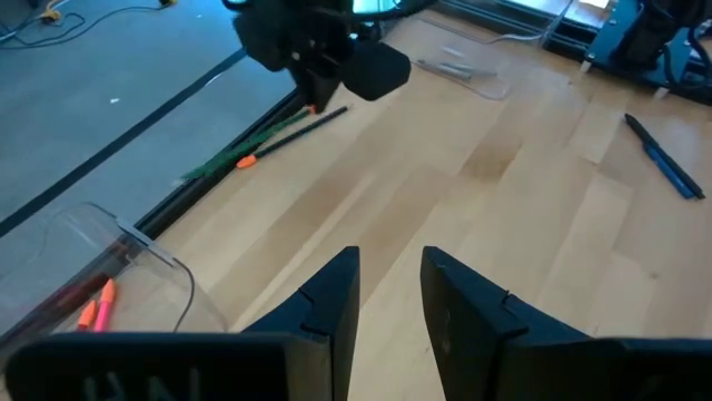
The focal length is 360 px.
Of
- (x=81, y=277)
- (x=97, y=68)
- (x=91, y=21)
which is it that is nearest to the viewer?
(x=81, y=277)

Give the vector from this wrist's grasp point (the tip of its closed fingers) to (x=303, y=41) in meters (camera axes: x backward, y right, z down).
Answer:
(-0.192, -0.057, -0.155)

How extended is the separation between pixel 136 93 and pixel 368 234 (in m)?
2.007

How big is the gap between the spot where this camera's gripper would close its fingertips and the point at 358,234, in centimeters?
30.4

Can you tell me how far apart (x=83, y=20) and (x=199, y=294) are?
2830 millimetres

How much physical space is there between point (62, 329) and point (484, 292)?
0.446 m

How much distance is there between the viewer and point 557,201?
16.88 inches

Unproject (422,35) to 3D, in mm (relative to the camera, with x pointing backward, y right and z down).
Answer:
(-616, 108, -290)

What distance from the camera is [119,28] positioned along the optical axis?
7.370 ft

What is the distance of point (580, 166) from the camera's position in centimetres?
45.6

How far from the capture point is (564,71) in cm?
55.7

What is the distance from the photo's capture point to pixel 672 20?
467 mm

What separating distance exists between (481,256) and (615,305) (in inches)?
5.41

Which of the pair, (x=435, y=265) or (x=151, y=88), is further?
(x=151, y=88)

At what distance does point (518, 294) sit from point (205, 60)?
2.156m

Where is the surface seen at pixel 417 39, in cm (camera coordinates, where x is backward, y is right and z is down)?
(-60.9, 9.9, -27.9)

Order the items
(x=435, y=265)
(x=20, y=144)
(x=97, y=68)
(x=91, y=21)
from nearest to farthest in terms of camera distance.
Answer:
(x=435, y=265)
(x=20, y=144)
(x=97, y=68)
(x=91, y=21)

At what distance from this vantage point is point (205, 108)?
1815mm

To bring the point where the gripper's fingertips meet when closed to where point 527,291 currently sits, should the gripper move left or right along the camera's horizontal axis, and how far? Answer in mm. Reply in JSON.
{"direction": "right", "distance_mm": 164}

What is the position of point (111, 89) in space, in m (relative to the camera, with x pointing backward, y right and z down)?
(-1.924, -1.334, -0.617)

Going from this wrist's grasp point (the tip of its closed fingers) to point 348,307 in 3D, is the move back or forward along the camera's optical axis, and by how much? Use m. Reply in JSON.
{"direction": "back", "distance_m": 0.035}

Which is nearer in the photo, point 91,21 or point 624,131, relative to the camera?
point 624,131

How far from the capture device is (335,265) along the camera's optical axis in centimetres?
8.8

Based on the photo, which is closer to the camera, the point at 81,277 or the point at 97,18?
the point at 81,277

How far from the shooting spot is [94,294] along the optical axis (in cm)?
37.6

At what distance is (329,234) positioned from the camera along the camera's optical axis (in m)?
0.414
